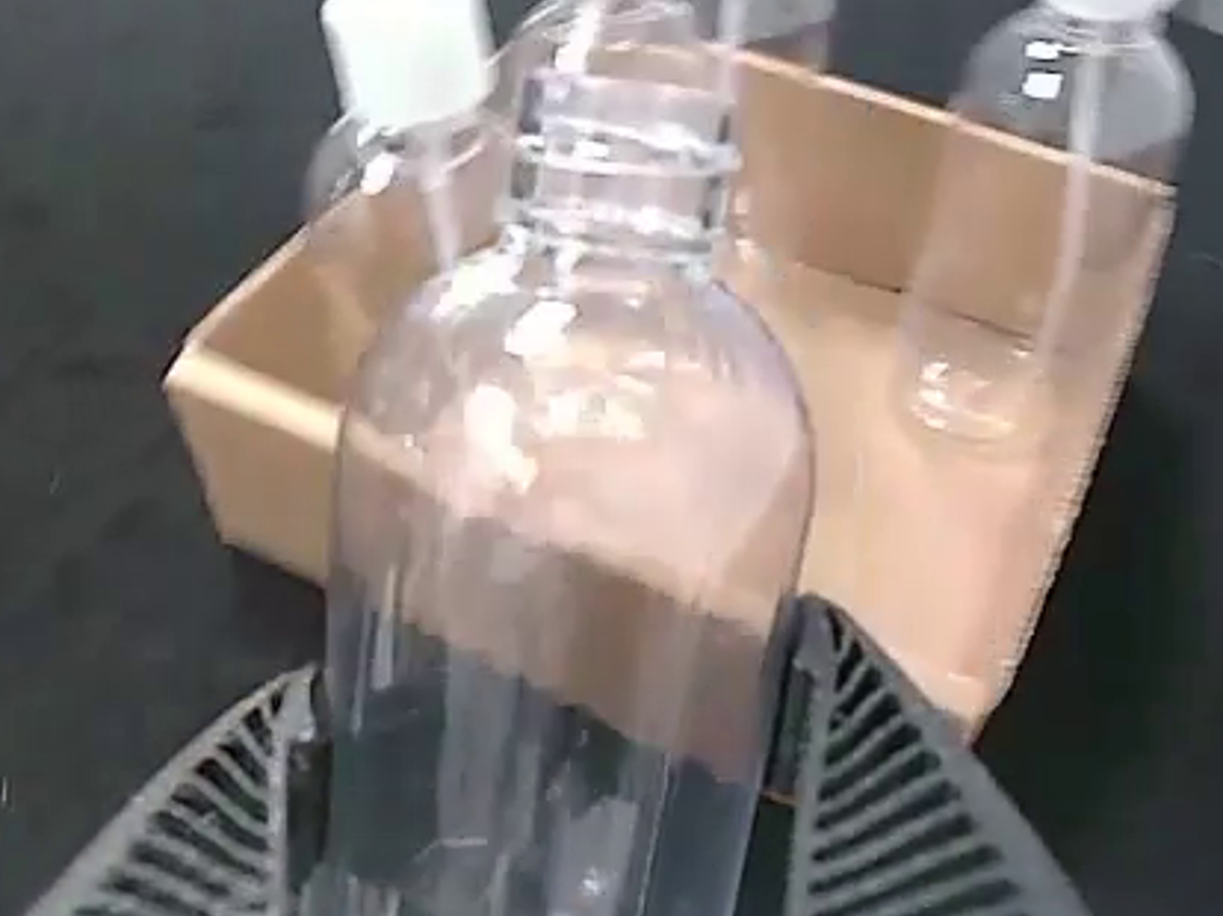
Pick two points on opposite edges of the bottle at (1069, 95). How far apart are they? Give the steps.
Real size ≈ 4.2 cm
Edge pixels: (968, 66), (1189, 131)
Size in pixels = √((1189 - 968)² + (131 - 66)²) = 230 px
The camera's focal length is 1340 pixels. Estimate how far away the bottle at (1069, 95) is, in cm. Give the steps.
Distance from the camera = focal length × real size / size in pixels = 1340 × 4.2 / 230 = 24.5 cm
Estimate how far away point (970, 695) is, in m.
0.20
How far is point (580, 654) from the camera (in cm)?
11.1
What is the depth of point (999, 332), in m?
0.30
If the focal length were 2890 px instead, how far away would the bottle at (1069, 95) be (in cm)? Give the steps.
Distance from the camera = focal length × real size / size in pixels = 2890 × 4.2 / 230 = 52.8 cm
